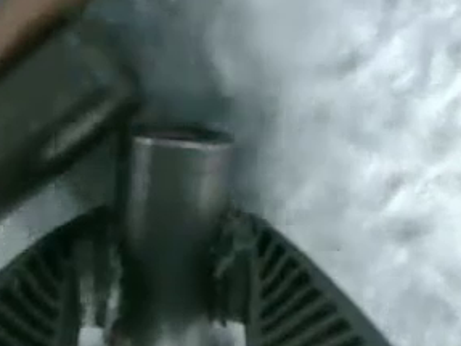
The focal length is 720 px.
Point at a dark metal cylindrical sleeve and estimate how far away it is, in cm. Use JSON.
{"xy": [177, 177], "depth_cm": 10.9}
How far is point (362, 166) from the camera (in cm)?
12.6
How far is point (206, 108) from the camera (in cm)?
12.6
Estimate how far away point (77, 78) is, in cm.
11.5
